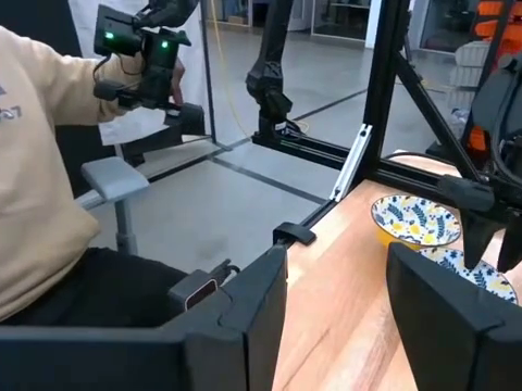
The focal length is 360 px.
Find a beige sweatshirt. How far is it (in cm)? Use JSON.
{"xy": [23, 229], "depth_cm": 55.0}
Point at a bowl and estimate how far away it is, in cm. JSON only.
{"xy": [414, 222], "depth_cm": 53.8}
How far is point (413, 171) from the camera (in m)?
0.70
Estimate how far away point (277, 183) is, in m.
2.50
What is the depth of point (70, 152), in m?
1.84
